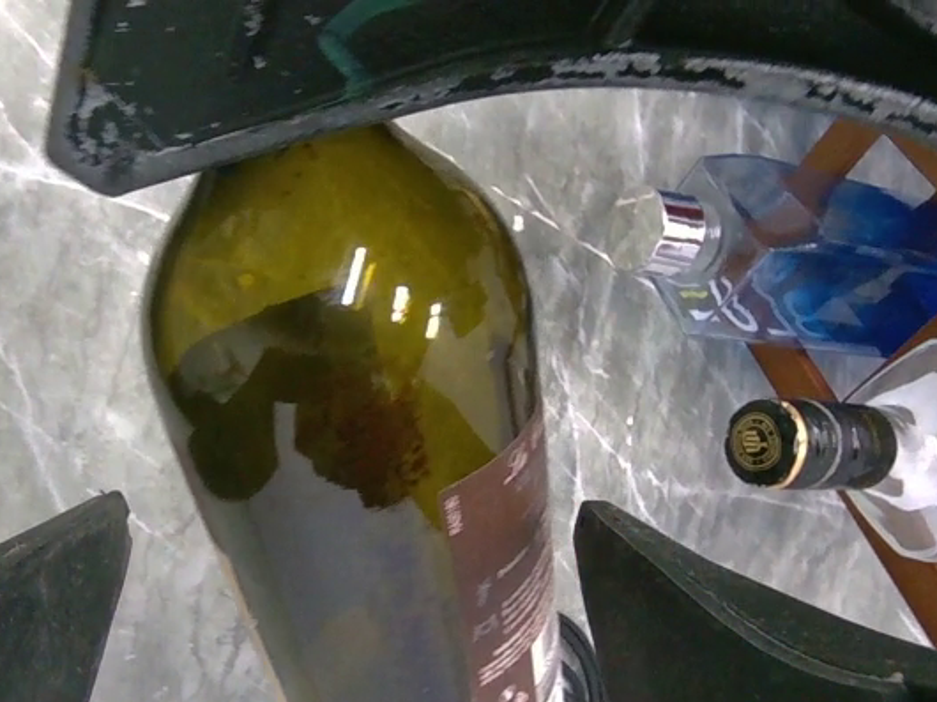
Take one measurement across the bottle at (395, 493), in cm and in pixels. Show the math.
True span ≈ 6.5 cm
Endpoints: (200, 514), (545, 478)
Span in the image = √((545 − 200)² + (514 − 478)²) = 347 px
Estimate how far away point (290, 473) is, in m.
0.127
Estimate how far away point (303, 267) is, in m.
0.117
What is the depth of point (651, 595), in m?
0.106
